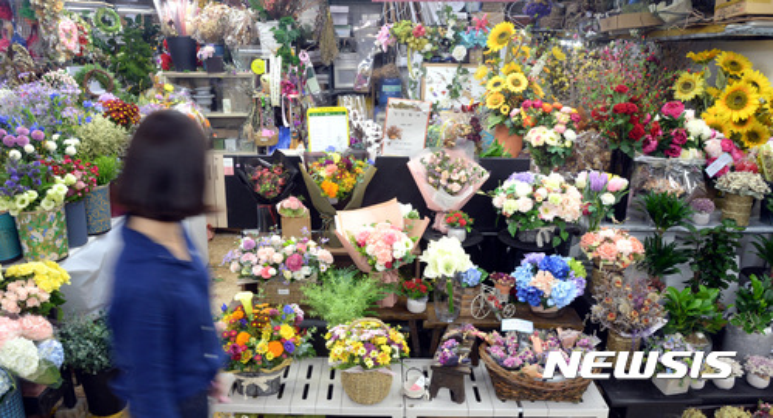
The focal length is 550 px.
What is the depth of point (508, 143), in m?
3.713
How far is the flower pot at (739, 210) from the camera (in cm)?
310.7
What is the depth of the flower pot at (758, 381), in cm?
274.4
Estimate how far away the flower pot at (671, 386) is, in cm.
258.0
